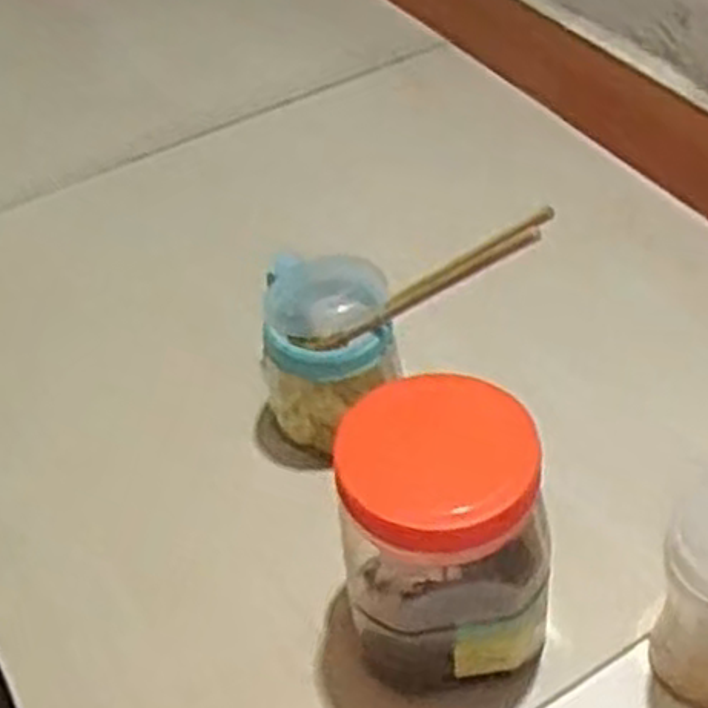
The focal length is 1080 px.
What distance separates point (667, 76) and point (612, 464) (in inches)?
13.50

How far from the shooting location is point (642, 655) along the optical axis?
22.53 inches

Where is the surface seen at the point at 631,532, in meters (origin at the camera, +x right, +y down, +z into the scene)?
(0.161, 0.103, 0.622)

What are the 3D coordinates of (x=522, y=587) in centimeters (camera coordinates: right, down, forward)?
(8.2, 11.3, 52.4)

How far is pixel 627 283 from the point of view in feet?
2.415

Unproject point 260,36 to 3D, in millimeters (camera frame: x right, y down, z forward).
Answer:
(-130, -444, 1510)

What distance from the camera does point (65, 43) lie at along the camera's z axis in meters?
1.296

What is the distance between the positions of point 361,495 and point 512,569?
3.40 inches

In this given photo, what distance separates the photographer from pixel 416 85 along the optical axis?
0.972 meters

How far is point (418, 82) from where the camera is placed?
3.197 feet

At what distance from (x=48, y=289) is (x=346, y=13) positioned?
2.996 ft

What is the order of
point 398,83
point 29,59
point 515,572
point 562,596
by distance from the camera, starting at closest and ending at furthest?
point 515,572 → point 562,596 → point 398,83 → point 29,59

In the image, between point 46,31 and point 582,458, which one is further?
point 46,31

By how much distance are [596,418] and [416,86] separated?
0.422 m

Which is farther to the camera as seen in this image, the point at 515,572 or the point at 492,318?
the point at 492,318

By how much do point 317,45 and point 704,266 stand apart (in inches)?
37.62

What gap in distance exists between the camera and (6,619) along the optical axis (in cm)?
62.8

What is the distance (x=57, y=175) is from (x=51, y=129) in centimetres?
6.7

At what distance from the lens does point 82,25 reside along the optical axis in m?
1.304

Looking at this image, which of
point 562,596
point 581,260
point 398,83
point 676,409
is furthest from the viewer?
point 398,83

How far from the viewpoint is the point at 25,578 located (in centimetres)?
64.6

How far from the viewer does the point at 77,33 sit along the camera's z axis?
1300 mm

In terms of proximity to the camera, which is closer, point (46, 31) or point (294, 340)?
point (294, 340)
